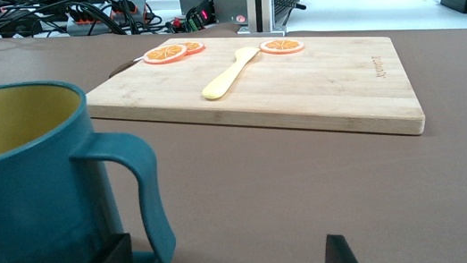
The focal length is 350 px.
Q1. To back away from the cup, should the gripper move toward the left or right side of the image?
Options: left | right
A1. right

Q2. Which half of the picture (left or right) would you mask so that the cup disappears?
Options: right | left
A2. left

